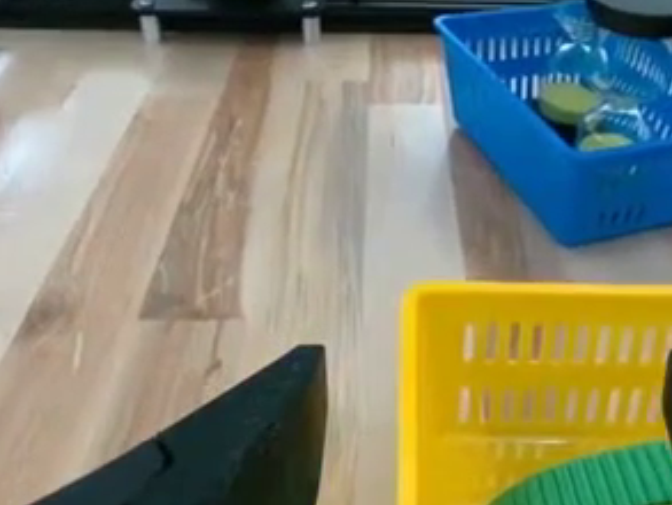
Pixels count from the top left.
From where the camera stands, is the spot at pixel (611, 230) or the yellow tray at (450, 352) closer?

the yellow tray at (450, 352)

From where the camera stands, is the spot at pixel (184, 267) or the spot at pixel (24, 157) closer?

the spot at pixel (184, 267)

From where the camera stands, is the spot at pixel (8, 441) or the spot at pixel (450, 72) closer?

the spot at pixel (8, 441)

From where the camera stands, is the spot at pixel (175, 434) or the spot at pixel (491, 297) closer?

the spot at pixel (175, 434)

